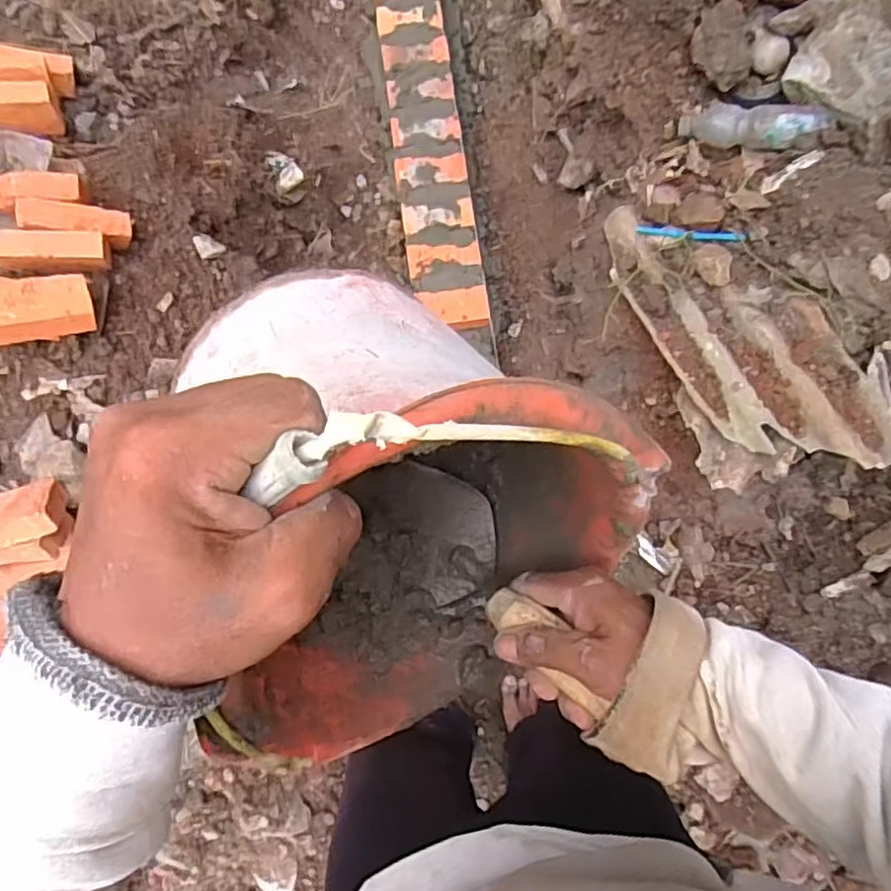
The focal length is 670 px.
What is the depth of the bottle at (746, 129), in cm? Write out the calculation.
Opposite edges: (679, 120), (833, 125)
Physical size ~ 24.4 cm
Size in pixels = sqrt((833 - 679)**2 + (125 - 120)**2) = 154 px
Distance from the camera = focal length * physical size / size in pixels = 670 * 24.4 / 154 = 106.2 cm
